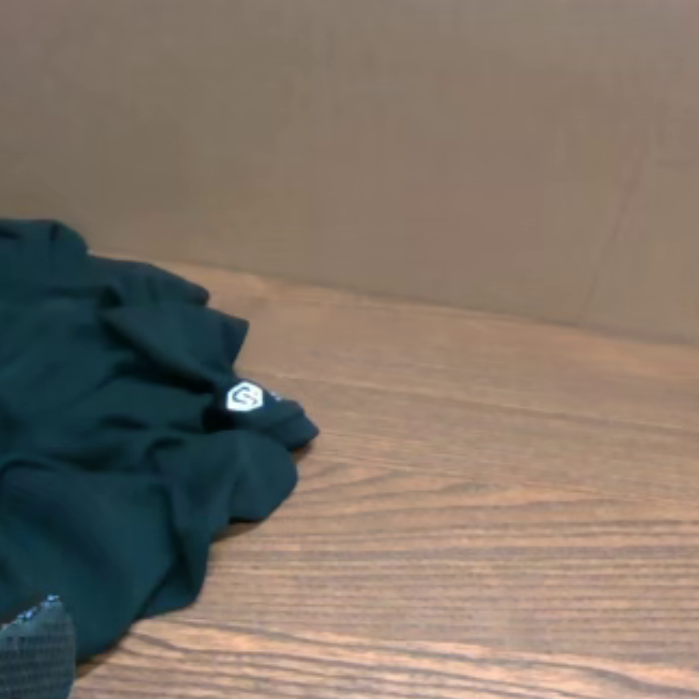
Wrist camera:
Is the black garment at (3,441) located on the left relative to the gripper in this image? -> yes
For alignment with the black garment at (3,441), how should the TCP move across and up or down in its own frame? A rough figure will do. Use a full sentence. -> You'd move 19 cm left and 9 cm down.
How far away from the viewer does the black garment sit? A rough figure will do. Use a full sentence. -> The depth of the black garment is 32 cm.
